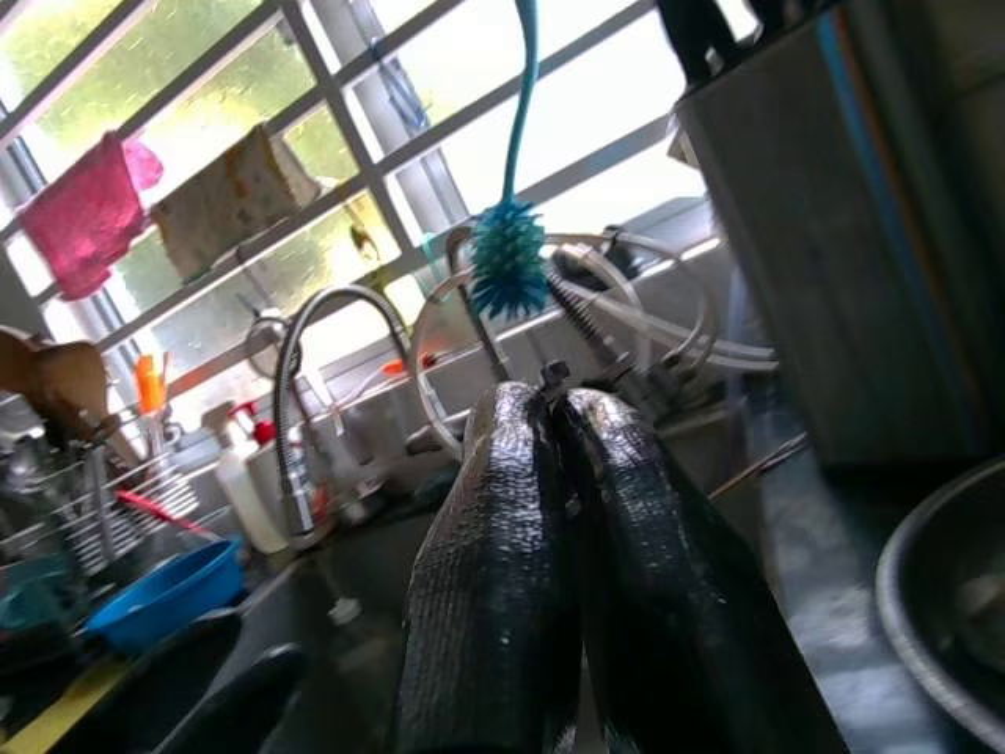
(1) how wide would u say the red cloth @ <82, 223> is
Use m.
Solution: About 0.128m
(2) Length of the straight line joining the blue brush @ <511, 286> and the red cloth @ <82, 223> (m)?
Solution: About 0.690m
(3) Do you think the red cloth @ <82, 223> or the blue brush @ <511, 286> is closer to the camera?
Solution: The blue brush
